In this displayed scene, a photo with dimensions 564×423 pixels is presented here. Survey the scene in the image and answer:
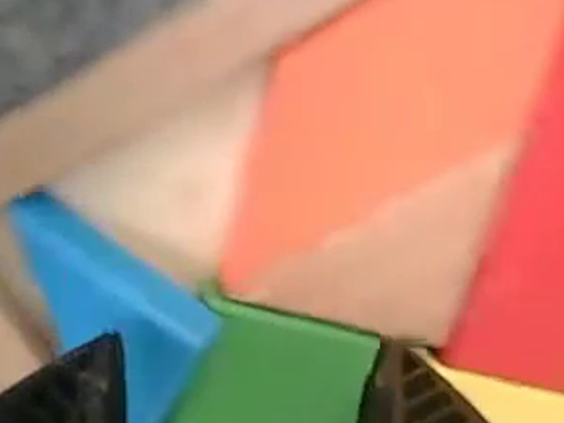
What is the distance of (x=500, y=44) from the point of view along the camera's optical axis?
123 mm

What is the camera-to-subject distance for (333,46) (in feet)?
0.396

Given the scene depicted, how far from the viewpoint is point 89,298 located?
13.1 centimetres

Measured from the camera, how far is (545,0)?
0.399 ft

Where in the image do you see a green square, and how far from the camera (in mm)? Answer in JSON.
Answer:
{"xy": [265, 410], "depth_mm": 137}

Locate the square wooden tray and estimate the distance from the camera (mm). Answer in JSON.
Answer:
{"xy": [140, 77], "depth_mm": 121}

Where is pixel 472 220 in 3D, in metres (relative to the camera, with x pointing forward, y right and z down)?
(0.131, 0.027, 0.001)

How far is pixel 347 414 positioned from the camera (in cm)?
13.9

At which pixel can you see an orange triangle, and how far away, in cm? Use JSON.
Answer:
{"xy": [412, 87], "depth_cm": 12.3}

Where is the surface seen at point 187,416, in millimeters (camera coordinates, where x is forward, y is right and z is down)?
(136, -15, 32)

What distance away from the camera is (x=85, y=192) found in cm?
13.0

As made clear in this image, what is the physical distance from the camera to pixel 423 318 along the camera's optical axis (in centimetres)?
13.5

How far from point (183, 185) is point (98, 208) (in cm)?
1.3

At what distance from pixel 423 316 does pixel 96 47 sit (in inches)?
2.46

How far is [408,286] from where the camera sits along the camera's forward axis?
0.437ft

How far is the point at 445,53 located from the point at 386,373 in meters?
0.045

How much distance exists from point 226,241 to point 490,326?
0.042 meters
